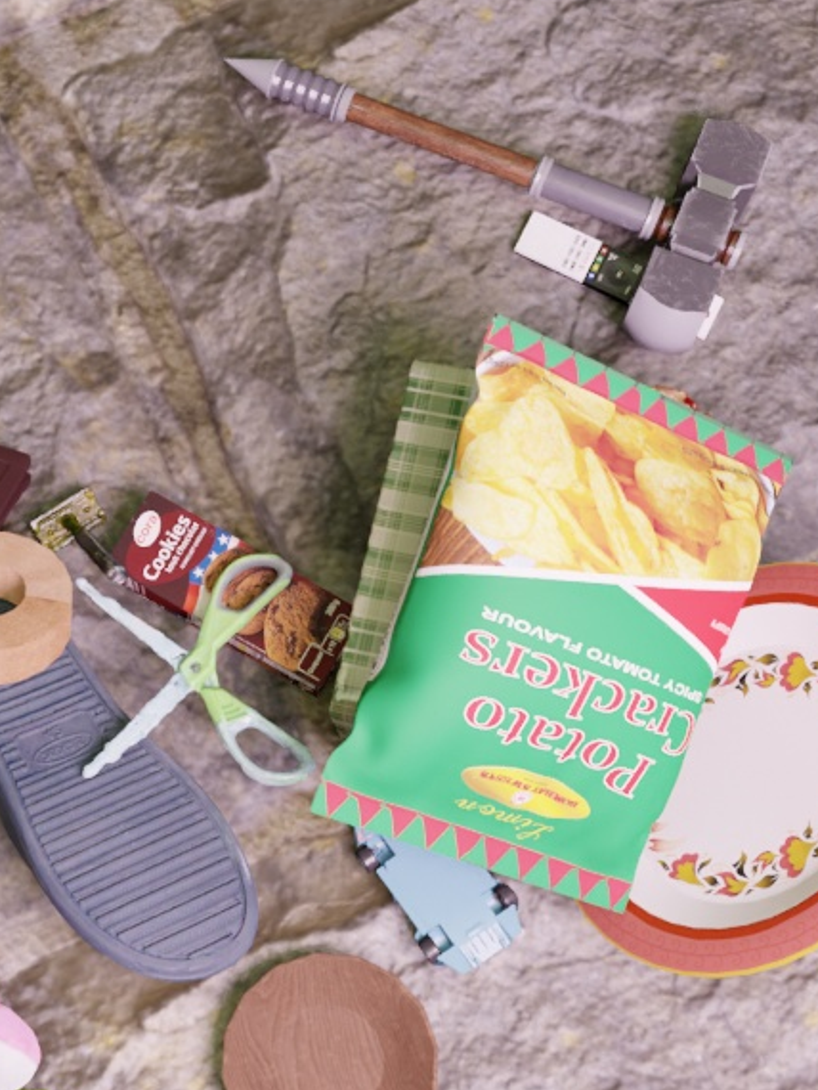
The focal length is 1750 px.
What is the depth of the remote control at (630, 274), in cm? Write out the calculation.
Edge pixels: (513, 244), (711, 332)
Actual size across the line of sight ≈ 12.9 cm
Size in pixels = sqrt((711 - 513)^2 + (332 - 244)^2) = 217 px
Depth = focal length * actual size / size in pixels = 1750 * 12.9 / 217 = 104.0 cm
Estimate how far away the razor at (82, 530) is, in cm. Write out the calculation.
Edge pixels: (78, 489), (127, 585)
Actual size across the line of sight ≈ 6.0 cm
Size in pixels = sqrt((127 - 78)^2 + (585 - 489)^2) = 108 px
Depth = focal length * actual size / size in pixels = 1750 * 6.0 / 108 = 97.2 cm
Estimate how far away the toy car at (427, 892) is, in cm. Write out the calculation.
Edge pixels: (366, 831), (462, 972)
Actual size across the line of sight ≈ 9.5 cm
Size in pixels = sqrt((462 - 366)^2 + (972 - 831)^2) = 171 px
Depth = focal length * actual size / size in pixels = 1750 * 9.5 / 171 = 97.2 cm
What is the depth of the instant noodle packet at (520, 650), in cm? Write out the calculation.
Edge pixels: (645, 386), (467, 862)
Actual size across the line of sight ≈ 25.3 cm
Size in pixels = sqrt((645 - 467)^2 + (862 - 386)^2) = 508 px
Depth = focal length * actual size / size in pixels = 1750 * 25.3 / 508 = 87.2 cm
